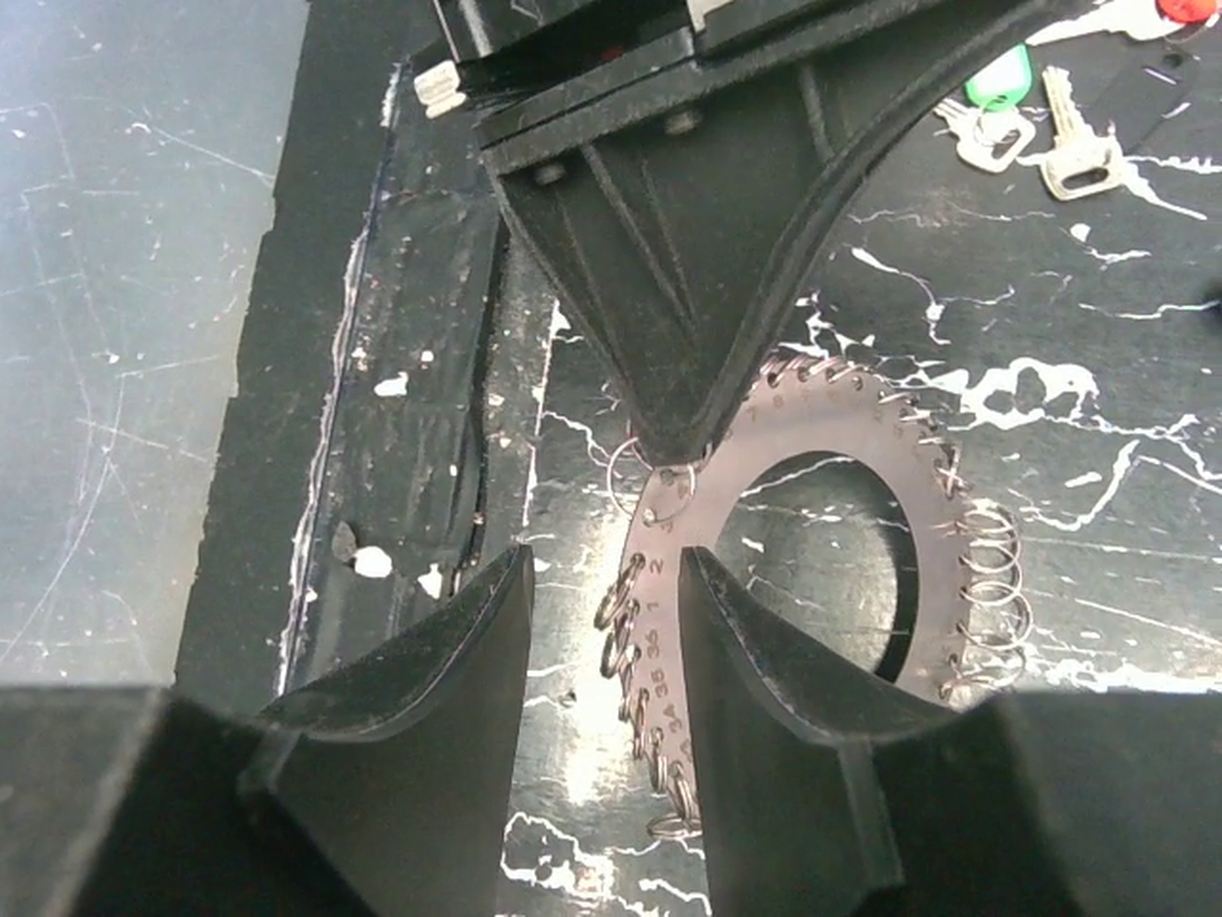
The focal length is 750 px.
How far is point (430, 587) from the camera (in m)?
0.309
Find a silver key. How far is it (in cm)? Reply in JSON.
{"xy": [982, 132], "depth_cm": 28.2}
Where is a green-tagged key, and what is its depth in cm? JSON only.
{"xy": [999, 86], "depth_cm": 28.1}
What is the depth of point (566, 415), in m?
0.303
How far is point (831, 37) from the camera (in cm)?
10.1
